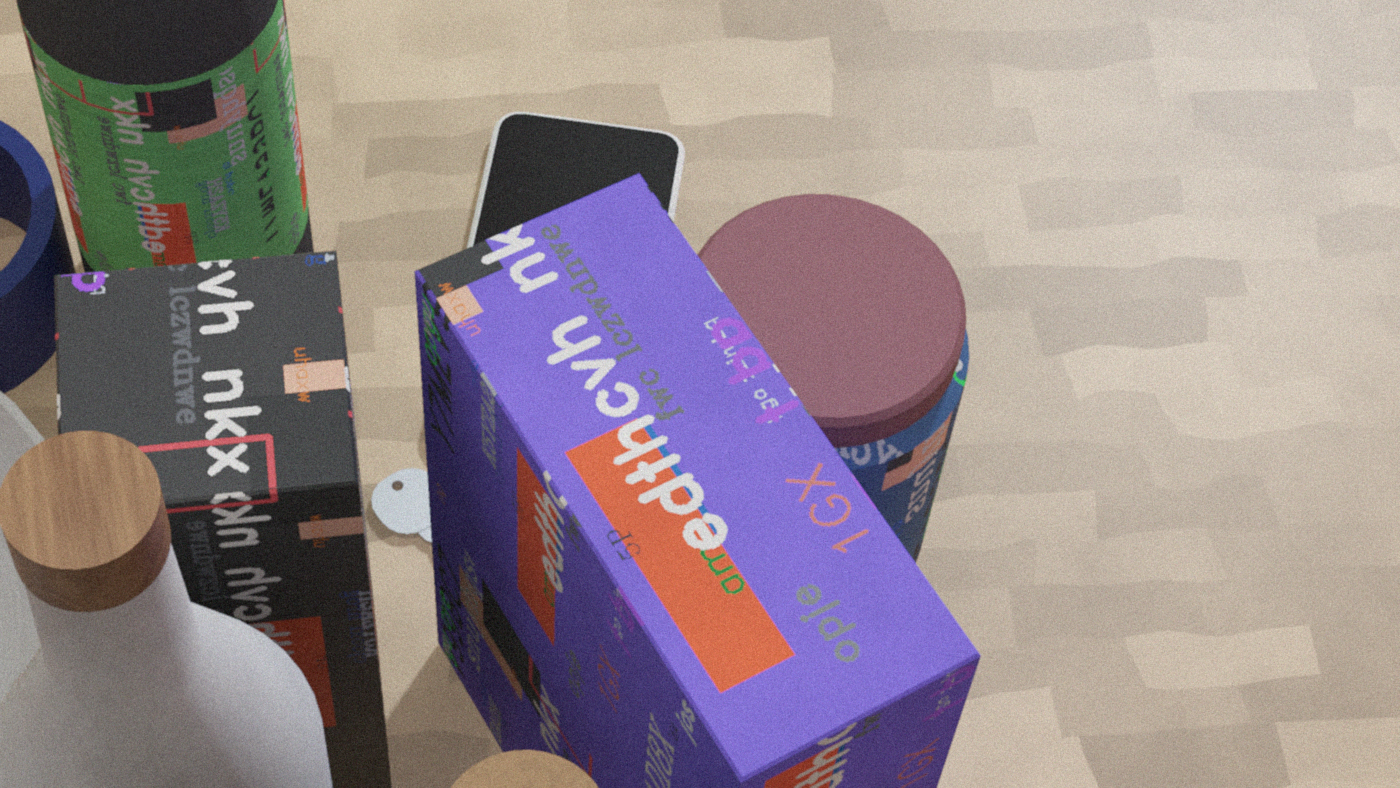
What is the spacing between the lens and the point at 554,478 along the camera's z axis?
23.59 inches

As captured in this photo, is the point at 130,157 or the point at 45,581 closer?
the point at 45,581

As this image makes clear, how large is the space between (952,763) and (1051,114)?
0.263m

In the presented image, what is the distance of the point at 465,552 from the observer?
71.0 cm

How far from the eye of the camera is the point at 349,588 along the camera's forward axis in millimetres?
653

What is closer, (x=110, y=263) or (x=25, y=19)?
(x=25, y=19)

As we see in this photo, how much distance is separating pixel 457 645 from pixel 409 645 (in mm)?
31

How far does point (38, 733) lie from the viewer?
0.536 metres

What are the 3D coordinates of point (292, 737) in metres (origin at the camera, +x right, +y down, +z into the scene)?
(-0.090, 0.076, 0.564)

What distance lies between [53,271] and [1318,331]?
16.86 inches

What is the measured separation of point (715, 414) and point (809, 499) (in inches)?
1.25

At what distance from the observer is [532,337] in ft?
2.035

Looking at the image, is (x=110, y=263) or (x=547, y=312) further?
(x=110, y=263)

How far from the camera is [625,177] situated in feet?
2.928

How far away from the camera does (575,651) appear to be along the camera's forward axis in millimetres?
645

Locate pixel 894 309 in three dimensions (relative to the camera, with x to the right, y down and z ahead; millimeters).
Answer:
(55, -24, 723)

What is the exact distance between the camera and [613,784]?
2.194 feet
